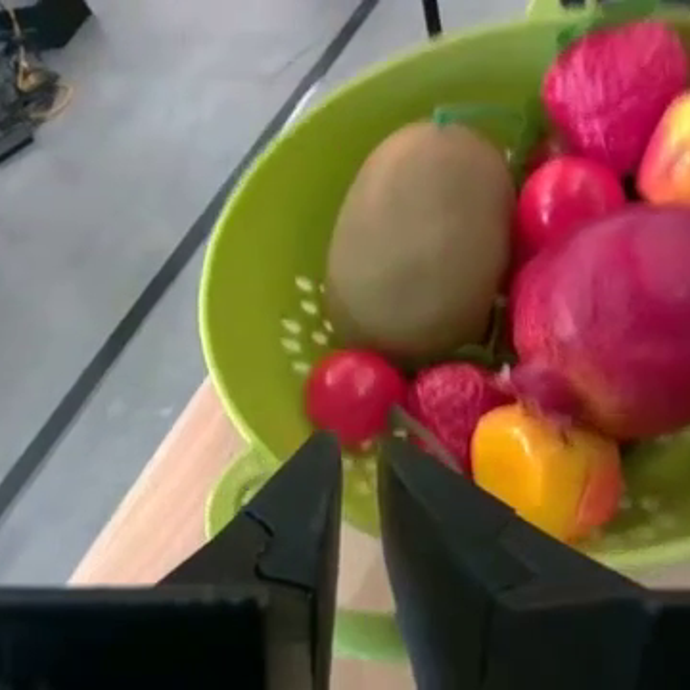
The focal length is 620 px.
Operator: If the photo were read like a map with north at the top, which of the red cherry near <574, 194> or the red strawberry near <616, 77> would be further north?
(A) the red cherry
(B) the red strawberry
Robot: B
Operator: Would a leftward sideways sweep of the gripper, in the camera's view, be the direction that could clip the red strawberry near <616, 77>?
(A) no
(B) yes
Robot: A
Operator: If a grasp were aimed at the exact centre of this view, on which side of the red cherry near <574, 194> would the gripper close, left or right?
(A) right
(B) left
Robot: B
